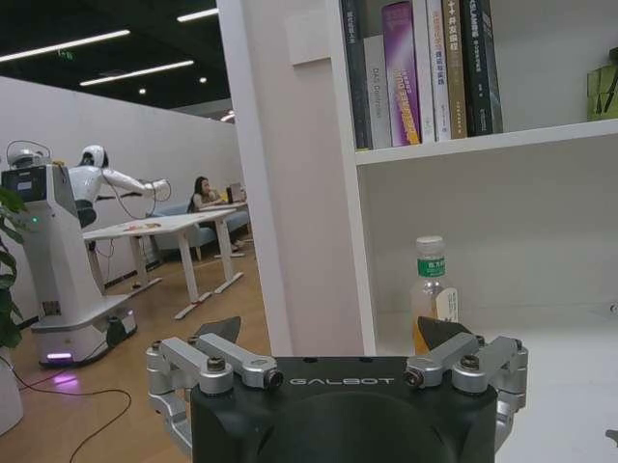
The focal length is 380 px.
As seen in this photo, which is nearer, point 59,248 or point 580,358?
point 580,358

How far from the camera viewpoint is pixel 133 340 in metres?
2.75

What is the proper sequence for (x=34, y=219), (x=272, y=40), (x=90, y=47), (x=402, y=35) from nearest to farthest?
(x=402, y=35)
(x=272, y=40)
(x=34, y=219)
(x=90, y=47)

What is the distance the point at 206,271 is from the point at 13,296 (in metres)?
1.83

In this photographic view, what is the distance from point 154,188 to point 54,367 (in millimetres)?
1383

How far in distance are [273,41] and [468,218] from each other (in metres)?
0.53

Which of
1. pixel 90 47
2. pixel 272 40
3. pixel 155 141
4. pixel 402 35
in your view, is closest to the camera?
pixel 402 35

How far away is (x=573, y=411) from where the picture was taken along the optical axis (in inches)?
17.64

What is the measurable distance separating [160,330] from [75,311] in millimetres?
638

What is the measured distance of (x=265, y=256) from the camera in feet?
2.79

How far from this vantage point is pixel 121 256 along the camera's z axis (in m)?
4.53

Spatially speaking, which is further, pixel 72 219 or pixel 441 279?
pixel 72 219

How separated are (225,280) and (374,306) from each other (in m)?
3.49

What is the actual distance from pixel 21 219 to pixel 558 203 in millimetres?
2771

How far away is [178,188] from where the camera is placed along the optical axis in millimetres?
5713

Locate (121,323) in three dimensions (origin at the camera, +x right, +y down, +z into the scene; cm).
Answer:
(-136.6, 62.7, 271.3)

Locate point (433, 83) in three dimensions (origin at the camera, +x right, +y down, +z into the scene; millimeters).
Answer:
(175, -221, 545)

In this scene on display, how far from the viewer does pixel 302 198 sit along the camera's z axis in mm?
810

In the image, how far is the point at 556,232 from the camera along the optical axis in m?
0.72

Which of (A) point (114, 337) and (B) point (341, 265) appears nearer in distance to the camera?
(B) point (341, 265)

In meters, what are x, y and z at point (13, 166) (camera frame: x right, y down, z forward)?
(-1.867, -0.440, 2.355)

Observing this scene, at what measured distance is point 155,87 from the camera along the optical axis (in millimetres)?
6550

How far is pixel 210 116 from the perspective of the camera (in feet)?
22.05
